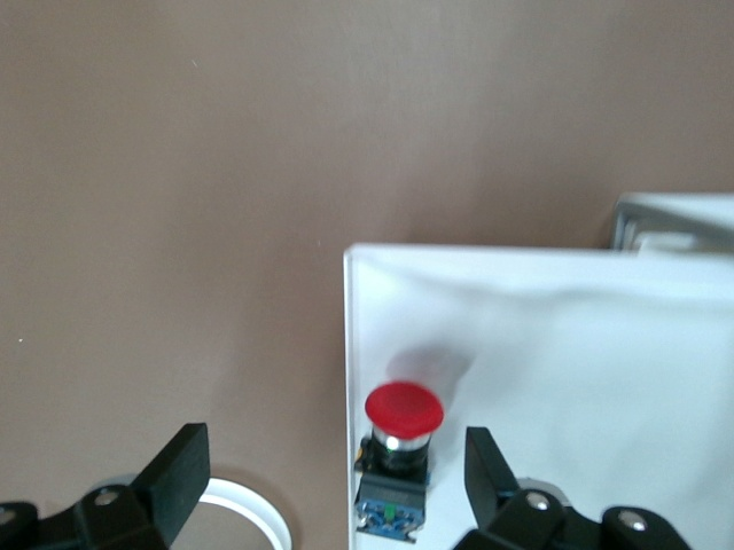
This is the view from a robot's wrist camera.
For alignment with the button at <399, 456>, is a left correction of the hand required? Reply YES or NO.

NO

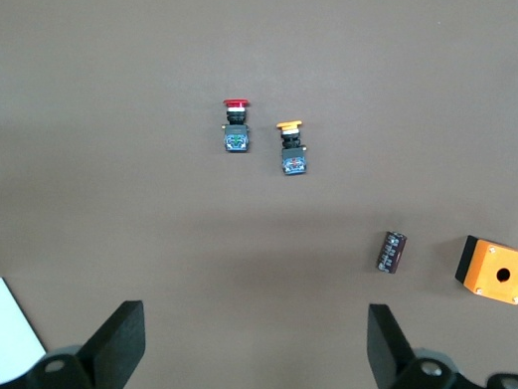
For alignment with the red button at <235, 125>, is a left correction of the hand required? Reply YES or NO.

YES

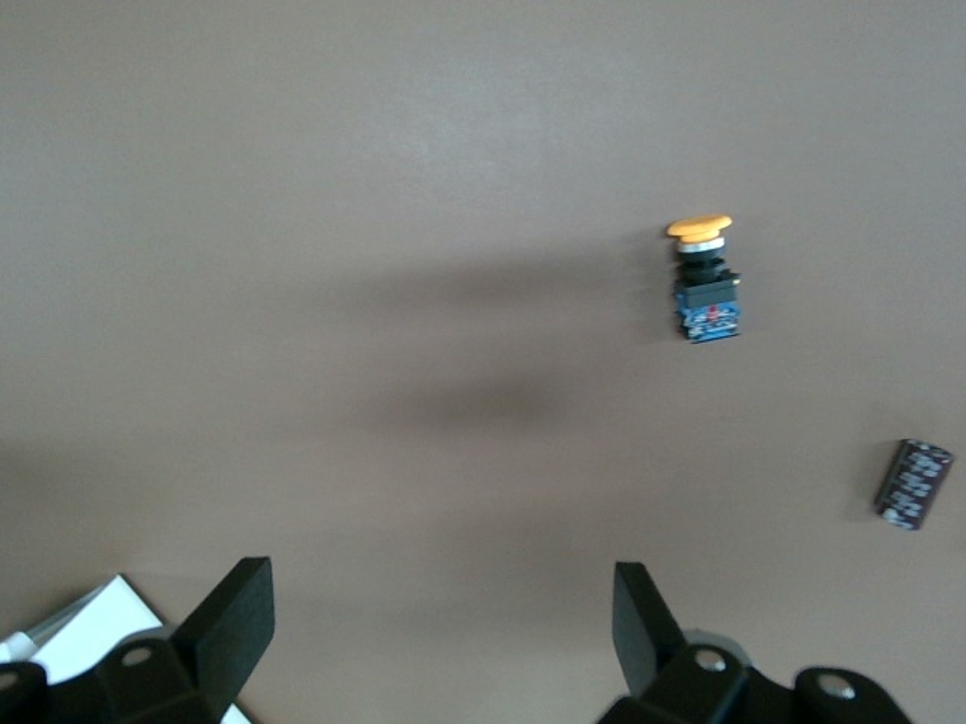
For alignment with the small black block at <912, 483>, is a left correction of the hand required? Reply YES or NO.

NO

